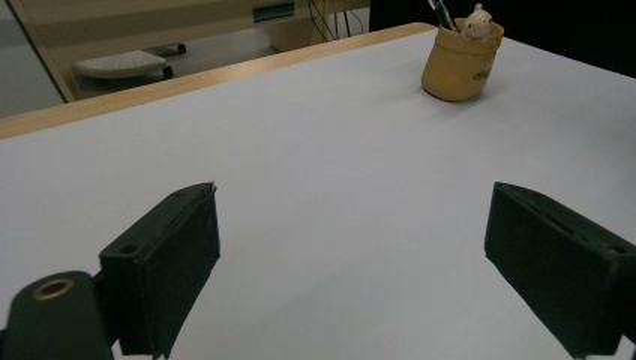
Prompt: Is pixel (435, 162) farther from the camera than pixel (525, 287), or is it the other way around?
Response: pixel (435, 162)

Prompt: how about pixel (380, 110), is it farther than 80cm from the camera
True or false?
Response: false

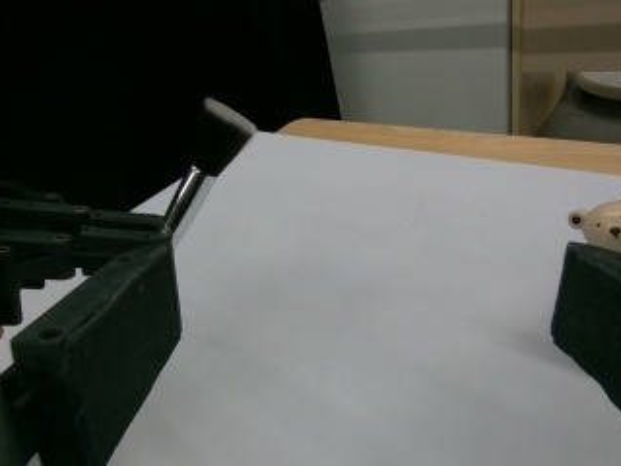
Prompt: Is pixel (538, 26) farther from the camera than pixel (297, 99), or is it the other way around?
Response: pixel (297, 99)

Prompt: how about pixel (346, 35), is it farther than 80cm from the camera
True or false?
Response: true

